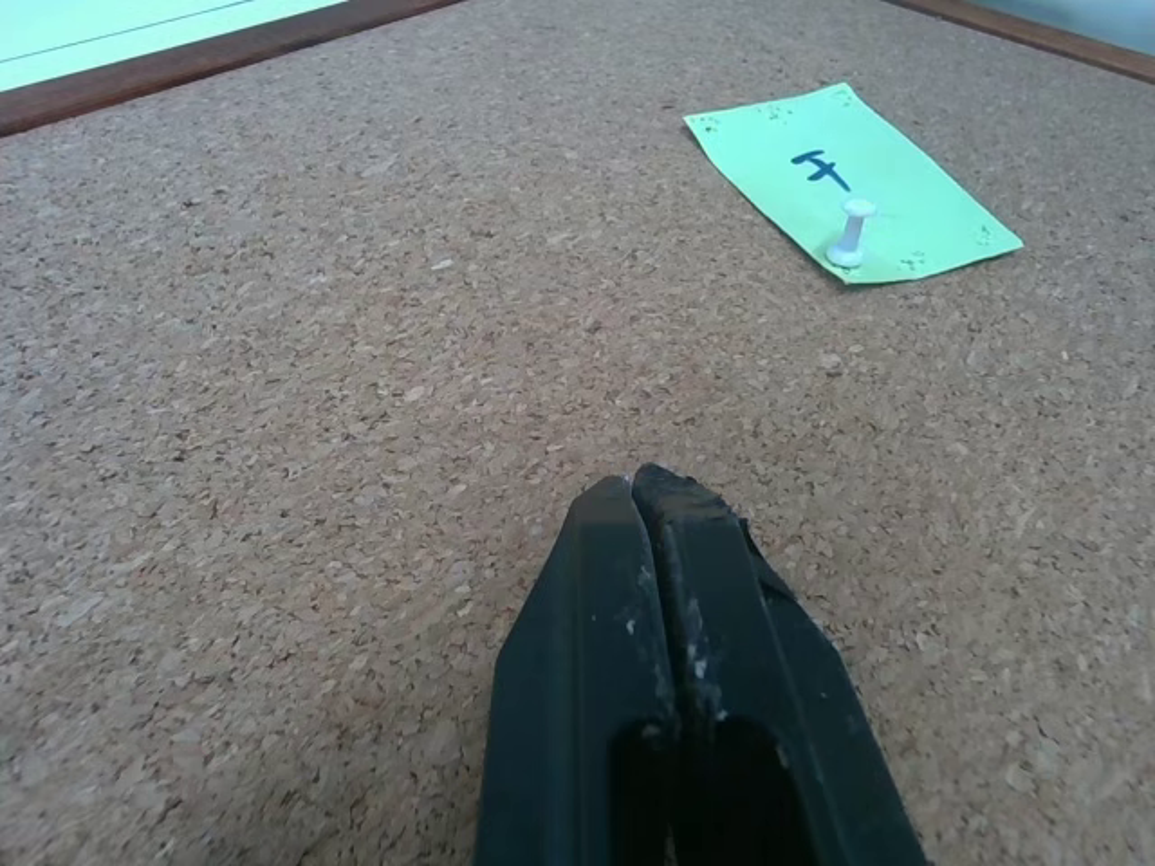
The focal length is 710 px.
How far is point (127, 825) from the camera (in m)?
0.08
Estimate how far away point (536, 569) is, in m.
0.10
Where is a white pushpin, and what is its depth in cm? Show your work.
Position in the image: (843, 253)
Edge pixels: (841, 265), (863, 200)
Apparent size = √((863 - 841)² + (265 - 200)²) = 69 px
Actual size ≈ 1.4 cm
Distance = focal length × actual size / apparent size = 710 × 1.4 / 69 = 14.4 cm
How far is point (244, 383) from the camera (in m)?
0.12
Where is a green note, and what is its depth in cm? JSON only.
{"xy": [803, 154], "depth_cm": 18.3}
